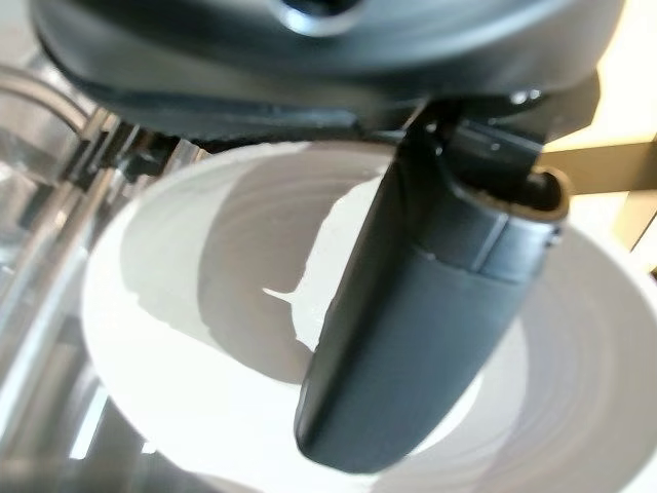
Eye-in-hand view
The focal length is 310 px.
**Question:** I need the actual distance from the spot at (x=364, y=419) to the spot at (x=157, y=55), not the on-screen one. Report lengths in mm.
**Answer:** Approximately 73 millimetres

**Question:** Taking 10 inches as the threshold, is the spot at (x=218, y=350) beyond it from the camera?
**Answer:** No

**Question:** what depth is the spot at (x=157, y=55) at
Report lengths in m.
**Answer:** Approximately 0.040 metres

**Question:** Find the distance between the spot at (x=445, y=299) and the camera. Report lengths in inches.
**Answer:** Approximately 2.1 inches

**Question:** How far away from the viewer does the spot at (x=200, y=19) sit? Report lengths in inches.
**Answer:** Approximately 1.4 inches

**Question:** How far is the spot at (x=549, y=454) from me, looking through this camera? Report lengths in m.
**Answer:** Approximately 0.131 metres

